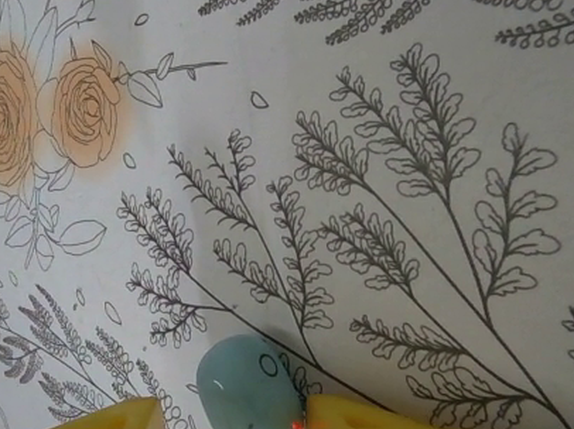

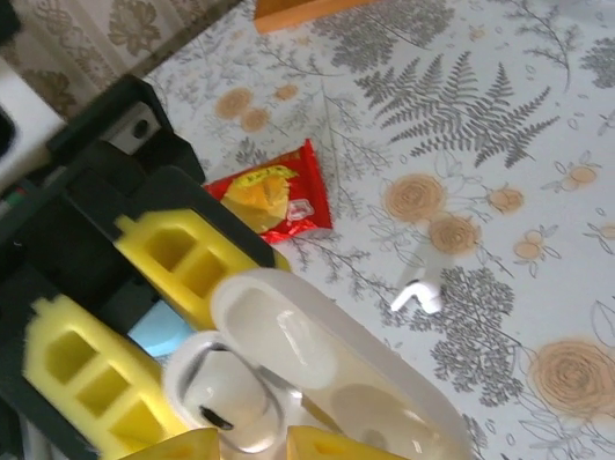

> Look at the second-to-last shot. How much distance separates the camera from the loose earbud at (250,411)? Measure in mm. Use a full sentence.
Along the camera's viewing axis, the loose earbud at (250,411) is 92 millimetres out.
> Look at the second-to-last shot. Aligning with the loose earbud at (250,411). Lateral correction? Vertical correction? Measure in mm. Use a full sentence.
The sideways and vertical offset from the gripper's axis to the loose earbud at (250,411) is 2 millimetres to the right and 3 millimetres up.
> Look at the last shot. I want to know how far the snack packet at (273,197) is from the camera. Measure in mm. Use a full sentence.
The depth of the snack packet at (273,197) is 348 millimetres.
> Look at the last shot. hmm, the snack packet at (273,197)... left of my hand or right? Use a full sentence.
Relative to the gripper, the snack packet at (273,197) is on the right.
